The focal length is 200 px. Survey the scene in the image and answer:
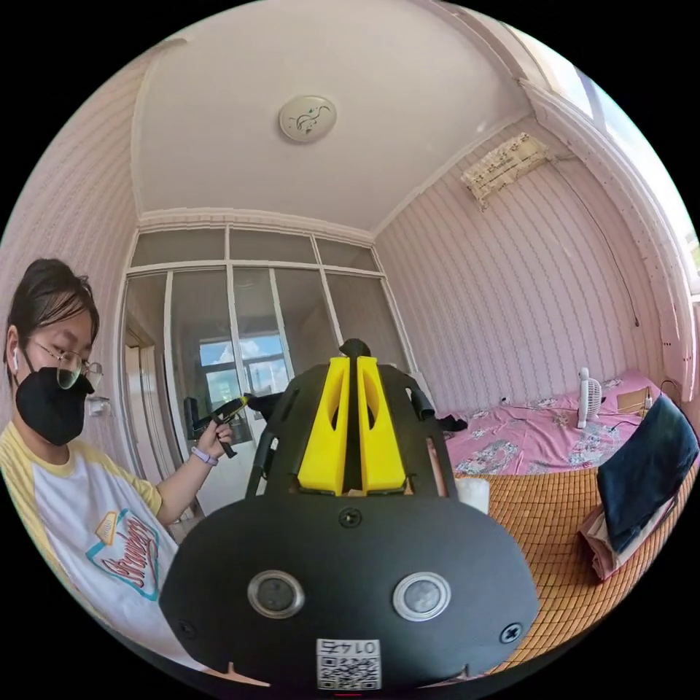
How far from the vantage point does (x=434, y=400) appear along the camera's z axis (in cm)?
217.2

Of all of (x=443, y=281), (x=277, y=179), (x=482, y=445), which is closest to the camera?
(x=482, y=445)

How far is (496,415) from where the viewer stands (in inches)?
53.15

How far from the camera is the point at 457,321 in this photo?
1894 mm

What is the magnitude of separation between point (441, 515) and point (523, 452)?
4.002ft

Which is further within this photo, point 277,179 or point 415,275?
point 415,275

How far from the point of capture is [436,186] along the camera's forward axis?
5.881 ft

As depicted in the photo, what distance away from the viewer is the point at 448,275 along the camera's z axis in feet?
6.261

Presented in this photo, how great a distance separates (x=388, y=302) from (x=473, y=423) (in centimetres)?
176.5

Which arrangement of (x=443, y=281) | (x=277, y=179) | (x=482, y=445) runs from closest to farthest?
(x=482, y=445) → (x=277, y=179) → (x=443, y=281)

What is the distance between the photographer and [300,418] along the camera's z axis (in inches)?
3.04

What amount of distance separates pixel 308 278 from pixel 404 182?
161.6cm

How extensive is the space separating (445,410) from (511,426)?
1017mm

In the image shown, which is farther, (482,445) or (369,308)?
(369,308)

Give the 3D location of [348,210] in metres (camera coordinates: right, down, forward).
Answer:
(-0.048, -1.762, 2.104)

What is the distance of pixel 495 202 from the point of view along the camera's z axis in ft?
4.415

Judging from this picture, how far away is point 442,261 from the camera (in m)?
1.941

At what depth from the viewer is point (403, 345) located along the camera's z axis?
8.146 feet

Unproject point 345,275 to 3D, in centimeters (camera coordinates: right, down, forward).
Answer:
(-8.3, -98.3, 235.7)

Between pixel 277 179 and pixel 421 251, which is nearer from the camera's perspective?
pixel 277 179

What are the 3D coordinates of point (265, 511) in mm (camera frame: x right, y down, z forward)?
(-23, 42, 43)

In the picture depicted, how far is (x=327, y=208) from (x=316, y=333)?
58.04 inches

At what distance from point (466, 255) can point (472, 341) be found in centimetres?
86.5
